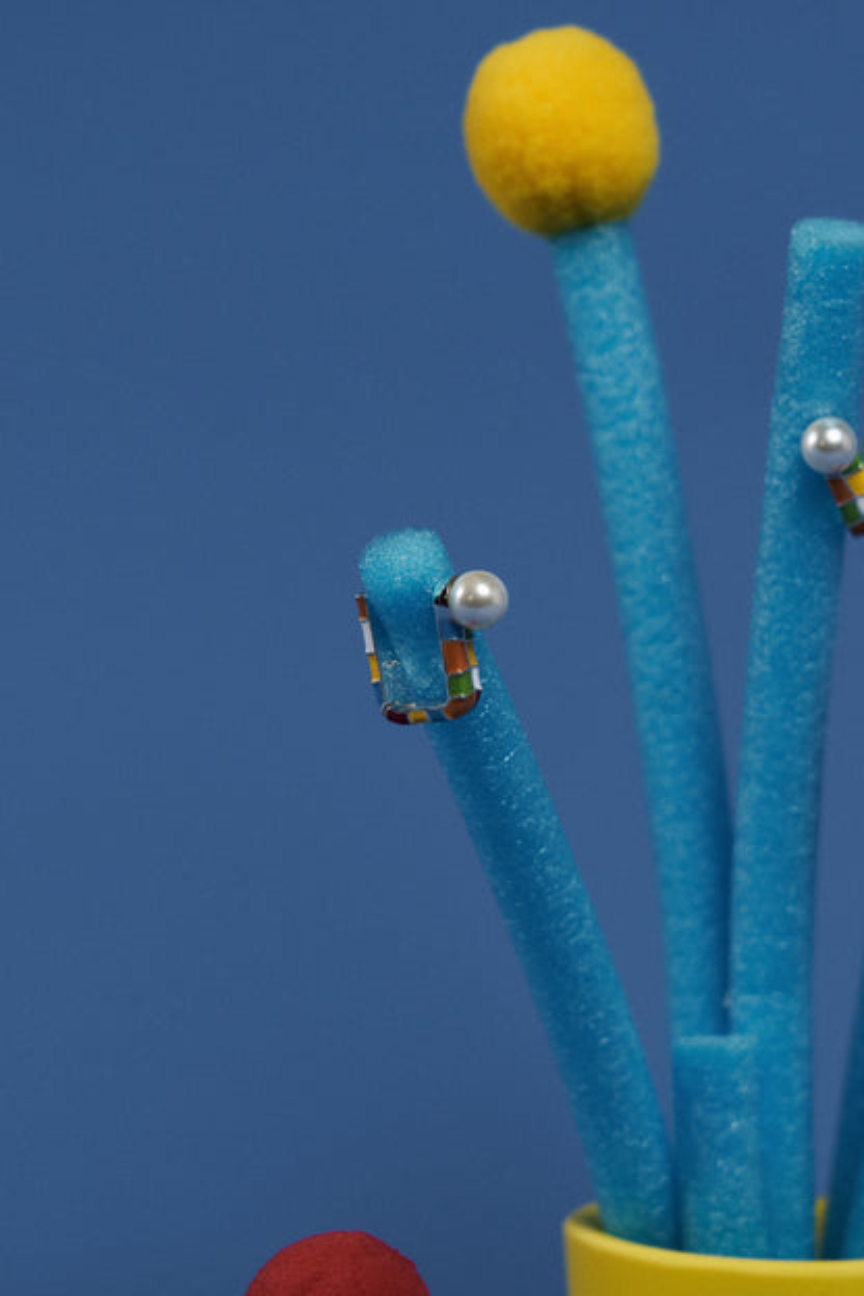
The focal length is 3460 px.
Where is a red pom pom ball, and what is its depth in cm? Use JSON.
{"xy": [339, 1270], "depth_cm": 63.8}
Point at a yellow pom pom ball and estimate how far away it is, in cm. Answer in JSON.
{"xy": [561, 131], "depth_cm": 63.4}
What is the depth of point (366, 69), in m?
0.85
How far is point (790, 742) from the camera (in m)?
0.64
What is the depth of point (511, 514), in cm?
84.8
